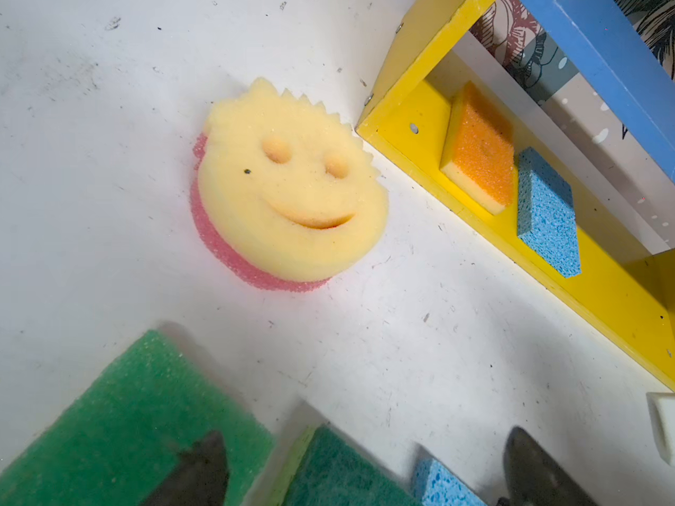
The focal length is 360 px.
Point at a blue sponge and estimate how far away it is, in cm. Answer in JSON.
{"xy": [547, 224], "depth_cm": 34.8}
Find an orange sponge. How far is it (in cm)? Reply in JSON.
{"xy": [477, 163], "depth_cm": 30.4}
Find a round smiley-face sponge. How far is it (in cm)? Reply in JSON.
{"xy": [289, 193], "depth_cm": 17.8}
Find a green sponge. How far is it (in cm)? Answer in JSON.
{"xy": [75, 484], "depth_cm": 11.1}
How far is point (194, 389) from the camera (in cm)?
14.0
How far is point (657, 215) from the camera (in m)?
0.677
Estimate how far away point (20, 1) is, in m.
0.174
